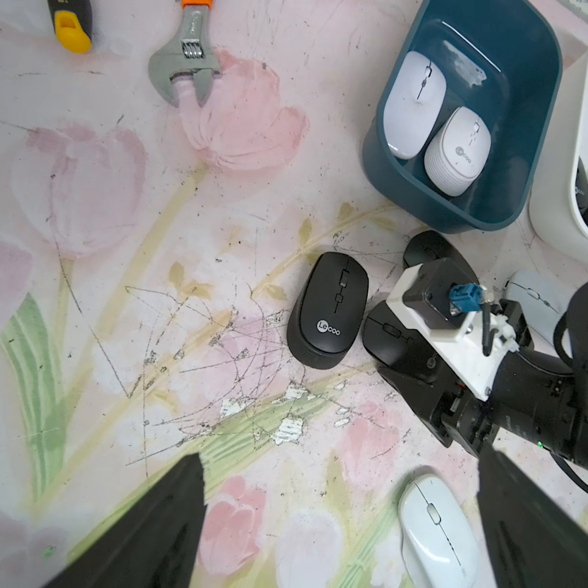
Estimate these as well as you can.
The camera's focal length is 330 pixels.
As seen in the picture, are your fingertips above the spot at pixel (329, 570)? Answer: yes
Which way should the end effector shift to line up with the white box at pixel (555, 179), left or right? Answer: right
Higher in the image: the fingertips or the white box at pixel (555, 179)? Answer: the white box at pixel (555, 179)
